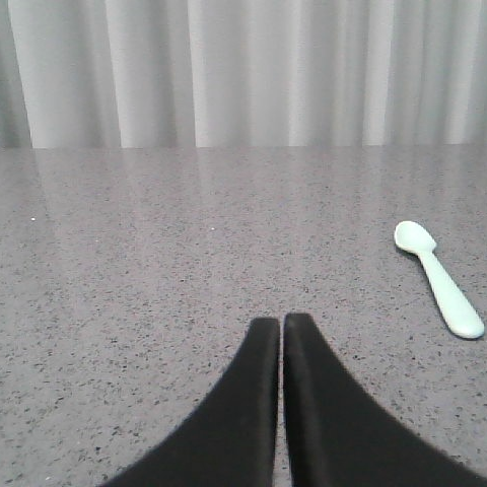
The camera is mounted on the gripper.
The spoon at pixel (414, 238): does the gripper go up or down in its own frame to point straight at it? down
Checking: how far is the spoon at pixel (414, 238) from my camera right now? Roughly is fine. about 17 inches
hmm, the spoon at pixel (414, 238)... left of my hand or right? right
